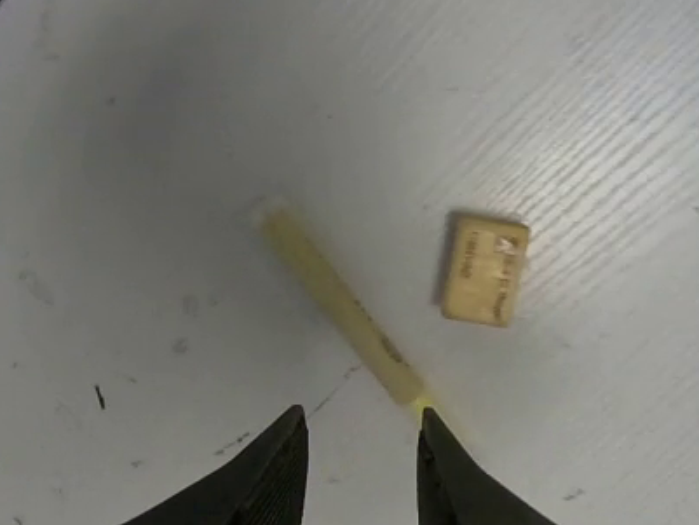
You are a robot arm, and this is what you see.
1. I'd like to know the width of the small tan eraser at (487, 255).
The small tan eraser at (487, 255): about 0.022 m.
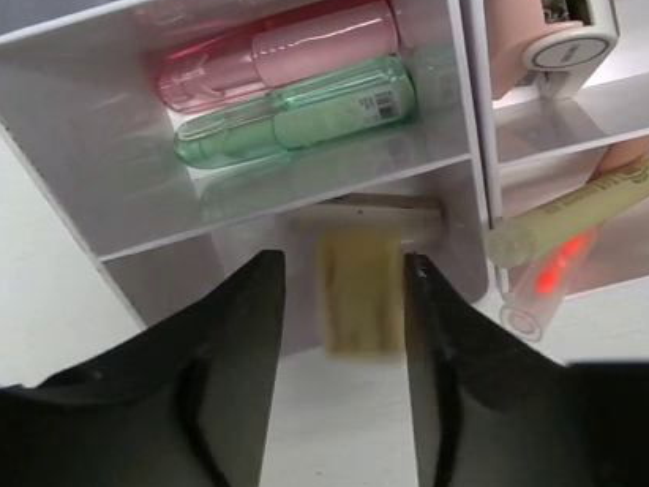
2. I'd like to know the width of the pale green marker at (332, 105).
The pale green marker at (332, 105): about 0.021 m.
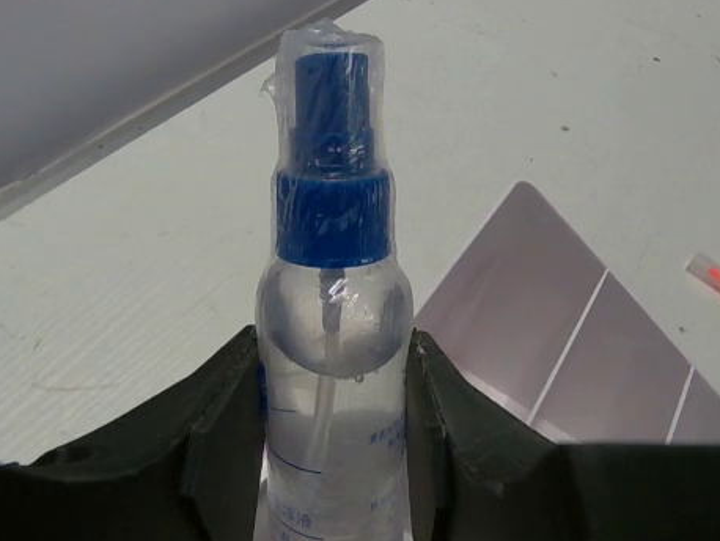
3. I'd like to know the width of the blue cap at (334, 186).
The blue cap at (334, 186): about 0.017 m.
